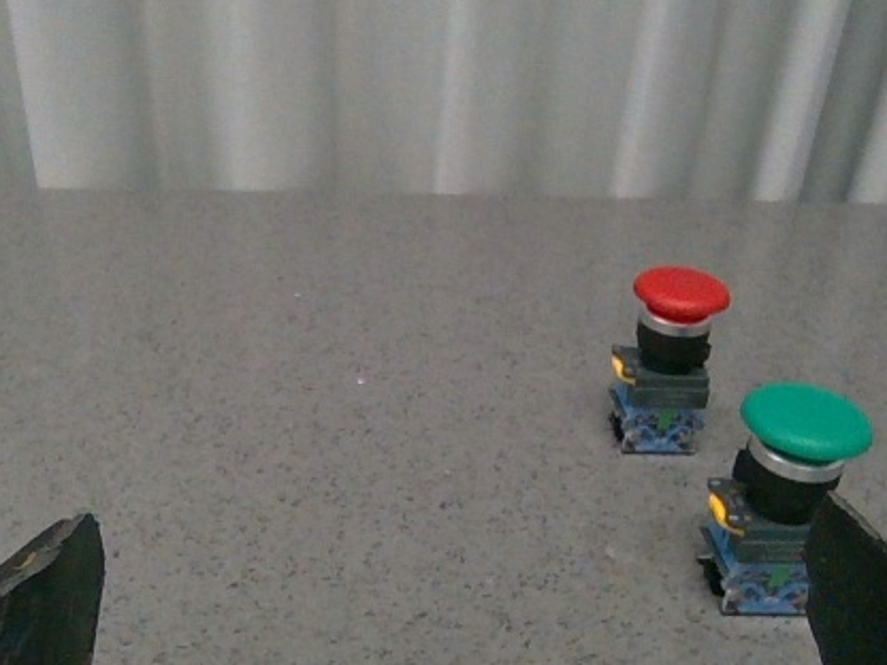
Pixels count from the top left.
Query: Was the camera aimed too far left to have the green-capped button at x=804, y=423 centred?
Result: Yes
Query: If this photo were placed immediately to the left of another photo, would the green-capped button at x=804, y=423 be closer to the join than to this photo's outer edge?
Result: Yes
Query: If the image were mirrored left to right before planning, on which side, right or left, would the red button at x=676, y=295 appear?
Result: Left
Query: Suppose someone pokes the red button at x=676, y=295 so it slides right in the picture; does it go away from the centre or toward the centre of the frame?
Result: Away from the centre
